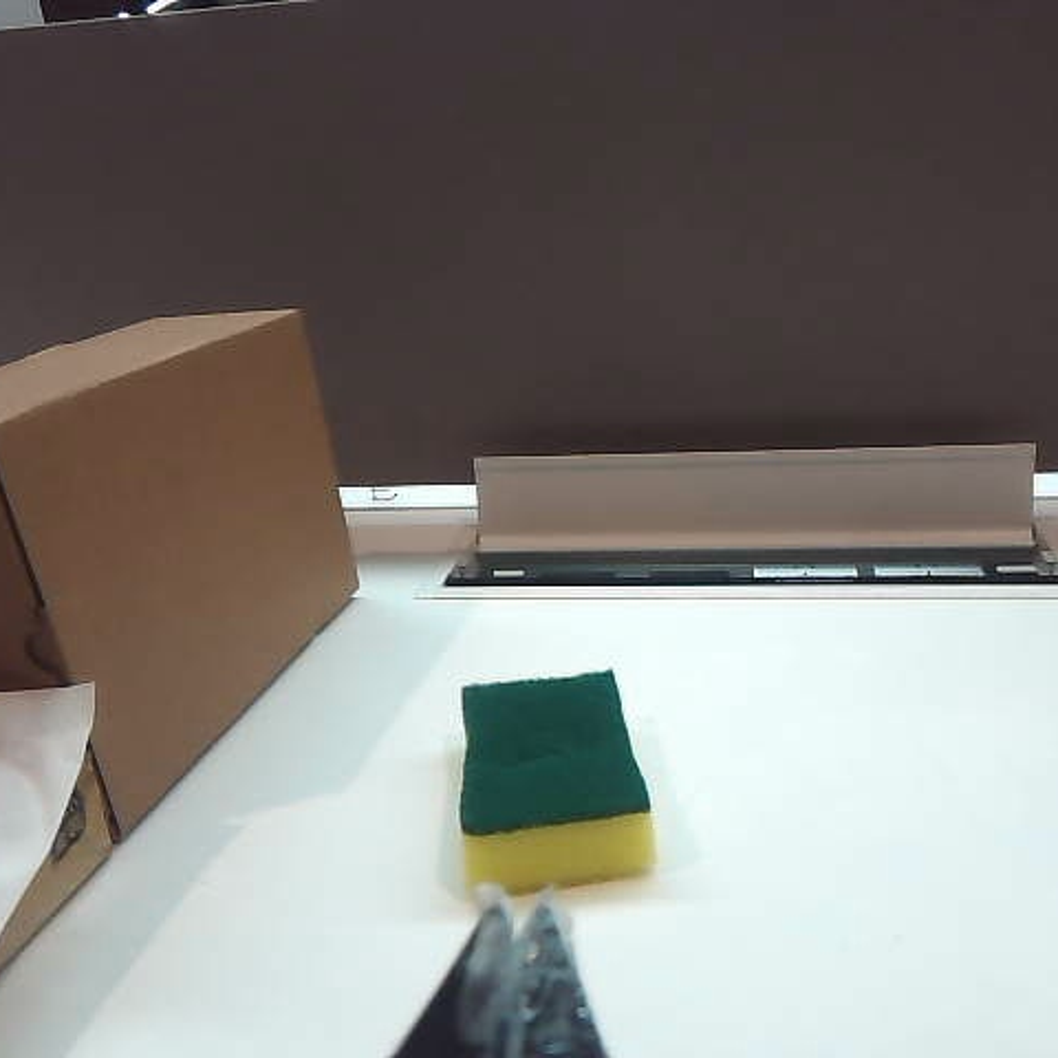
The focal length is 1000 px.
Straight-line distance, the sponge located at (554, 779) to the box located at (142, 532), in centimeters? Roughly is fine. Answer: About 20 cm.
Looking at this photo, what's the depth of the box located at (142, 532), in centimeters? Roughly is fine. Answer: About 42 cm.
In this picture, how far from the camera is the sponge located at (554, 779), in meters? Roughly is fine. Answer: About 0.38 m.
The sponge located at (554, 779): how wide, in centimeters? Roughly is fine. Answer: About 7 cm.
